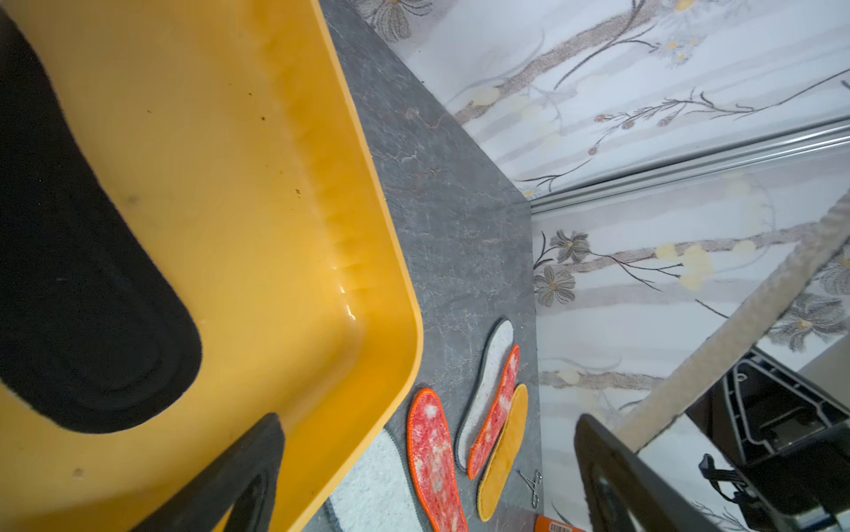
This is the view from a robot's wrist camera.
Operator: Would an arrow drawn from the gripper pointing toward the black insole @ column 98, row 333 aim to the right or left?
Robot: left
Operator: Hooking the shallow orange-yellow plastic storage box @ column 202, row 91 and towing it leftward across the picture would take it which way, away from the centre or toward the centre?
Robot: away from the centre
